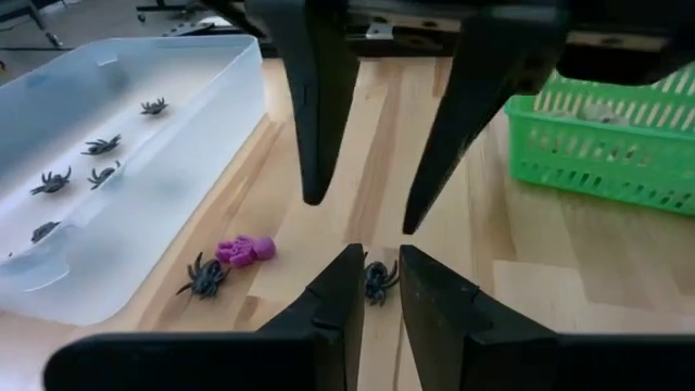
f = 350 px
- measured depth of the purple trinket seen at (245, 251) (millimeters): 204
- measured depth of the black spider seen at (378, 280) (millimeters): 190
- measured depth of point (255, 97) (millimeters): 312
- measured depth of point (593, 194) (millimeters): 218
- measured depth of point (613, 286) (millimeters): 177
- measured depth of point (136, 285) (millimeters): 202
- point (365, 114) depth (from camera) (millimeters): 320
- point (201, 60) depth (from camera) (millimeters): 349
